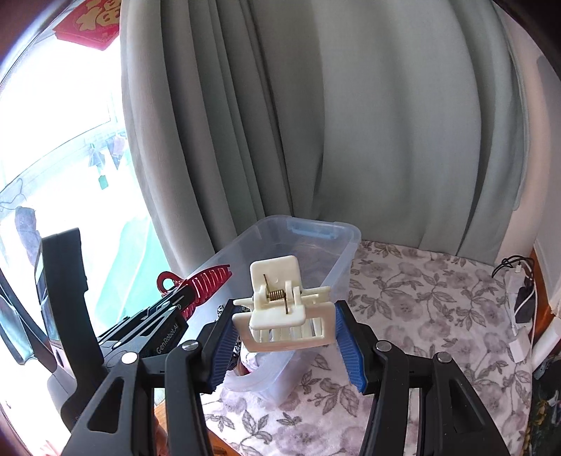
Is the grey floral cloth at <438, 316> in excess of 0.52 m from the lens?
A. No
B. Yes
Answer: A.
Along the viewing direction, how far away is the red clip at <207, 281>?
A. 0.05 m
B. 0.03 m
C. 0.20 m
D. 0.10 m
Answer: C.
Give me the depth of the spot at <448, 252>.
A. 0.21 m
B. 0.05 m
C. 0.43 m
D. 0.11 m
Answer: C.
